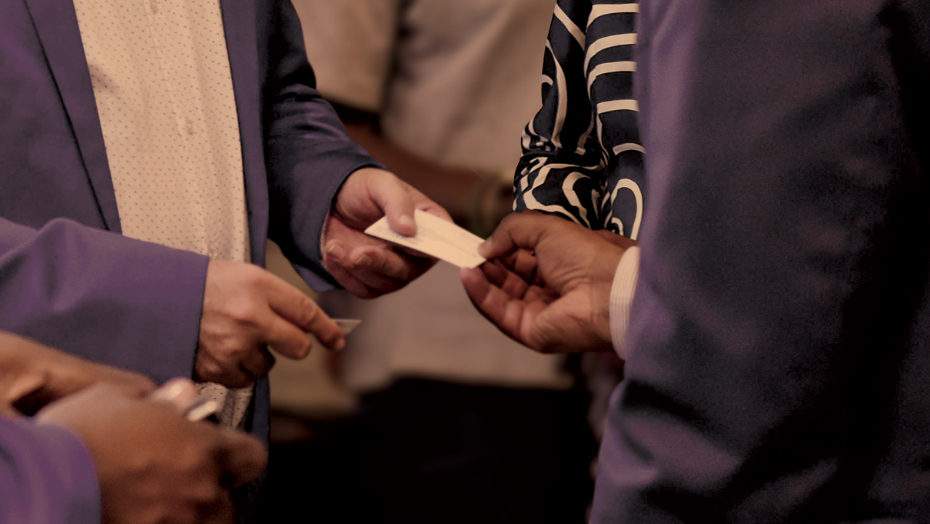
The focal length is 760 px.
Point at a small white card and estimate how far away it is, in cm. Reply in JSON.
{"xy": [434, 239], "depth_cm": 56.4}
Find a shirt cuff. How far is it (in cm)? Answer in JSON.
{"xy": [623, 297], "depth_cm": 50.6}
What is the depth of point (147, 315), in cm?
45.7
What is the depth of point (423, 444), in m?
0.733
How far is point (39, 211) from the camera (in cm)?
48.4
